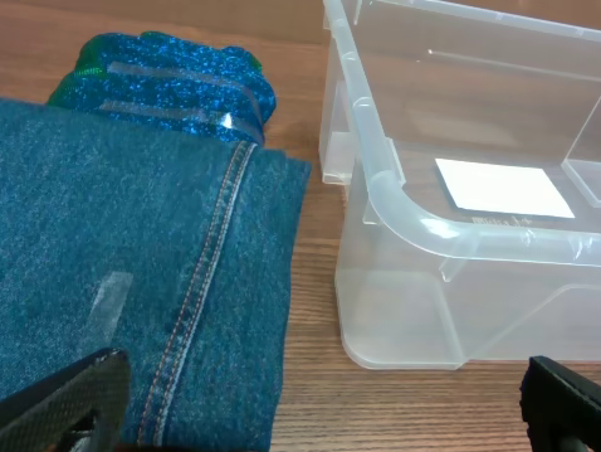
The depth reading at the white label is 40 centimeters.
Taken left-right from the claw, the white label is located 17 centimeters right.
